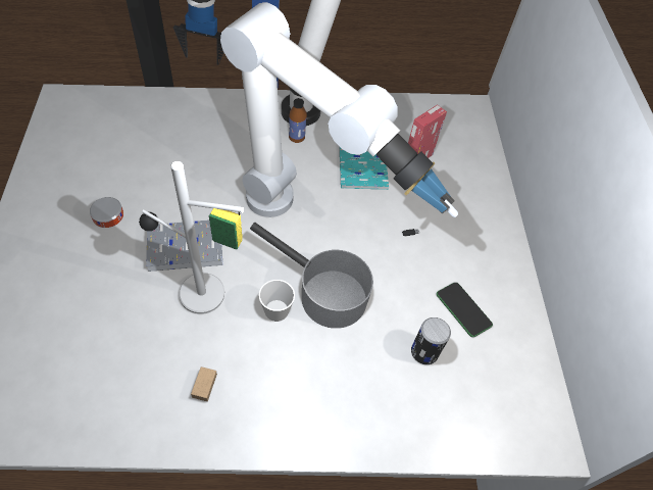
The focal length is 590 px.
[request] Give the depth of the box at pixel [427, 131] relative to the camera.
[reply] 1.64 m
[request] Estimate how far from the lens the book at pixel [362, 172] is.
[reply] 1.71 m
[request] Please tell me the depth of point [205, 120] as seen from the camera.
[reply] 1.80 m
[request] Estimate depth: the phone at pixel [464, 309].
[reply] 1.48 m
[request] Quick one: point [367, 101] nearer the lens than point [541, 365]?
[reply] yes
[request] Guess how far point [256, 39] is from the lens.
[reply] 1.17 m
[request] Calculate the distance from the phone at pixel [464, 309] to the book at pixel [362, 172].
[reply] 0.50 m
